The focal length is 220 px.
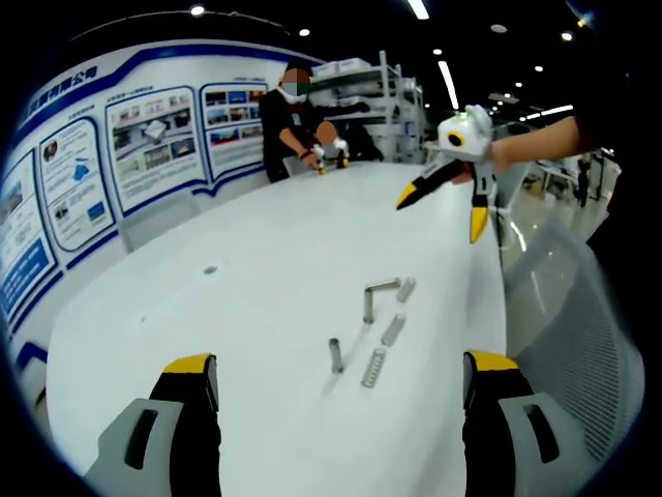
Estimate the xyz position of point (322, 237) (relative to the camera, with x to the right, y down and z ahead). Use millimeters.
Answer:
(-37, -41, 564)

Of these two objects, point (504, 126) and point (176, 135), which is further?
point (504, 126)

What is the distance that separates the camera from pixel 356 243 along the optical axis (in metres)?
0.52

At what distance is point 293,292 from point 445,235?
1.318 ft

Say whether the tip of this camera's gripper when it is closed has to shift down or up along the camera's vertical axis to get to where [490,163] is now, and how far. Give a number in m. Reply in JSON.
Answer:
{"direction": "up", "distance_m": 0.195}

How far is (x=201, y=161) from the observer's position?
1773mm

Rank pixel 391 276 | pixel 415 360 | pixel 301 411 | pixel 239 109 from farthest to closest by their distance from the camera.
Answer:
pixel 239 109
pixel 391 276
pixel 415 360
pixel 301 411

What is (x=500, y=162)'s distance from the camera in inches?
10.39

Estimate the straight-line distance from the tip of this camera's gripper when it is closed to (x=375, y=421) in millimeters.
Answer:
143

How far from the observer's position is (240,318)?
0.33 metres

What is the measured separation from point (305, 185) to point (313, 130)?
686 millimetres

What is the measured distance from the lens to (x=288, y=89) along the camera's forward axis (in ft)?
3.95

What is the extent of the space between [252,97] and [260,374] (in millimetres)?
2831

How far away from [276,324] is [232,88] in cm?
263.5

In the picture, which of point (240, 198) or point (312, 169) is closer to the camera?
point (240, 198)

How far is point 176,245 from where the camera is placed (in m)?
0.63

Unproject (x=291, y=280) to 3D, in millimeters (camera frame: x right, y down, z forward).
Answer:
(-88, 51, 416)

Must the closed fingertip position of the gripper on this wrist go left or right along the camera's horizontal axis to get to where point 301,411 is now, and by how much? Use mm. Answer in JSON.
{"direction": "left", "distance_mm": 43}

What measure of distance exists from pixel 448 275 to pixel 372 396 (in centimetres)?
26.9

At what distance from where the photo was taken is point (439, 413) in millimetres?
175

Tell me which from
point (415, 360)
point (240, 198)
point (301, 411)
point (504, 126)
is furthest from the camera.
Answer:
point (504, 126)

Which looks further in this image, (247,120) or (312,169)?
(247,120)

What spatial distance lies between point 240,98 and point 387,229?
8.104ft

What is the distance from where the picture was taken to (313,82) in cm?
217.3

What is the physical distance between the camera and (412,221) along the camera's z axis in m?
0.61

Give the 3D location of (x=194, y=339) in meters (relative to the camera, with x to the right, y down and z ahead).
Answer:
(-0.234, 0.141, 0.287)

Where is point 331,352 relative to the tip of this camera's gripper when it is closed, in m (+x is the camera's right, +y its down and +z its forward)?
(-0.009, 0.048, 0.104)
